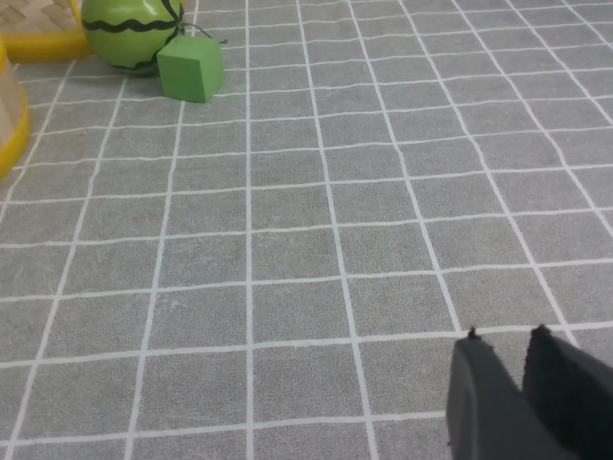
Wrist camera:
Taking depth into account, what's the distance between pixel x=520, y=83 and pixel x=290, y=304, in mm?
Looks like 266mm.

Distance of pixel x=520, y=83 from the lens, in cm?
It's about 43.6cm away.

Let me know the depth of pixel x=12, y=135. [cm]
Around 37.1cm.

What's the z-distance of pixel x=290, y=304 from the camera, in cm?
It's about 28.3cm away.

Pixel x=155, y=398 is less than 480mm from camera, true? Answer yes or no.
Yes

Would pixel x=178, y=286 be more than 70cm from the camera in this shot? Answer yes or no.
No

